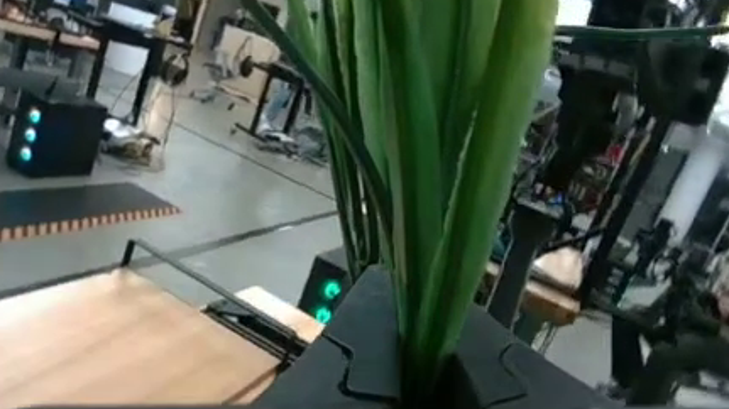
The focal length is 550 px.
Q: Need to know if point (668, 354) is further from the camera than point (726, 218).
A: No
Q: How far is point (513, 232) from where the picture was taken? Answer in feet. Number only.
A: 2.5
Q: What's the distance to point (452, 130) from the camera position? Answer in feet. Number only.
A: 0.3
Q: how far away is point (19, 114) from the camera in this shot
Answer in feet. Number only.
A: 10.5
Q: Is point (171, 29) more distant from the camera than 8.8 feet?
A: Yes
